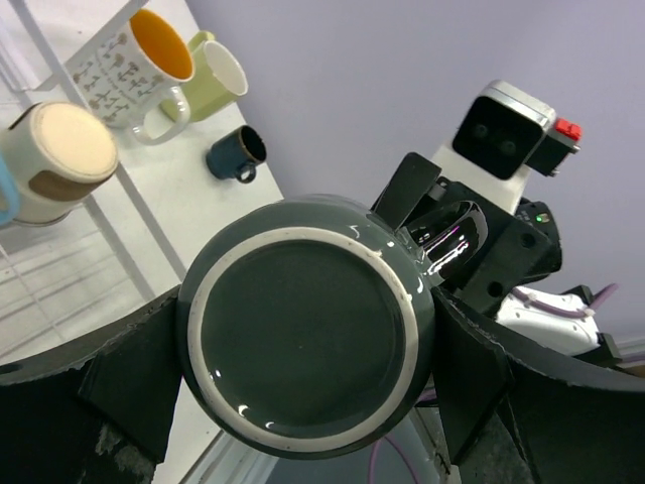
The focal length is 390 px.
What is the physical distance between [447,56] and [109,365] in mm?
721

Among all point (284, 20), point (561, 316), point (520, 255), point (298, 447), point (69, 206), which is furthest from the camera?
point (284, 20)

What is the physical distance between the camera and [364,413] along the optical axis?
4.77 inches

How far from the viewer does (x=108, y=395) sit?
0.277 feet

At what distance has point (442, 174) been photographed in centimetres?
24.3

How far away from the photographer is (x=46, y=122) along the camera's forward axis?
0.273m

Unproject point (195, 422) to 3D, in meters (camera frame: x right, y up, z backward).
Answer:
(-0.152, -0.202, -0.443)

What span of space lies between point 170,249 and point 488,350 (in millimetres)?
333

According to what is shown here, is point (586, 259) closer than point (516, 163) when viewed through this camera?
No

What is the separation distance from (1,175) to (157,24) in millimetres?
289

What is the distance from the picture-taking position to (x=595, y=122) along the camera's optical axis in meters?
0.622

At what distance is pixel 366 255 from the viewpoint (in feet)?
0.387

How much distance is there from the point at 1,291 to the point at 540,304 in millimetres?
510

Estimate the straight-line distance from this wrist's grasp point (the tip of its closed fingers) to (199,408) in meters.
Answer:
0.376

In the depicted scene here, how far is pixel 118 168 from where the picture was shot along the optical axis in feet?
1.141

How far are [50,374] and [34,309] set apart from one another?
349 millimetres

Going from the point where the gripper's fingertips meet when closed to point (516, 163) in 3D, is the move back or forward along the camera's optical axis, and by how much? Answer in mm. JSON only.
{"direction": "forward", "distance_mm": 75}

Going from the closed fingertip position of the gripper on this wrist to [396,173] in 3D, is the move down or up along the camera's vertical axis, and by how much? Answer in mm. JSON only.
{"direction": "up", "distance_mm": 64}

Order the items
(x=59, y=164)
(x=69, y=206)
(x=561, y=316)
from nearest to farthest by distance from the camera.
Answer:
1. (x=59, y=164)
2. (x=69, y=206)
3. (x=561, y=316)

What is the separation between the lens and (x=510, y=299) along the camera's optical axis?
1.308 ft

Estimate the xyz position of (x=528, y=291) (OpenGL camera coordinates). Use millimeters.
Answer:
(214, -50, -418)

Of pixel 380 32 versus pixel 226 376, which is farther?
pixel 380 32

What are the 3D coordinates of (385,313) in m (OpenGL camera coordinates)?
(0.018, -0.021, -0.122)

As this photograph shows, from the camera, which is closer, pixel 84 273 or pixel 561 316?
pixel 84 273

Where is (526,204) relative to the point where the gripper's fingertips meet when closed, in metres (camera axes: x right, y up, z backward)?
(0.154, 0.055, -0.140)

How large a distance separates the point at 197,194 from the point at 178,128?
13.1cm

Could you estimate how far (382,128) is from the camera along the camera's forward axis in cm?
73.8
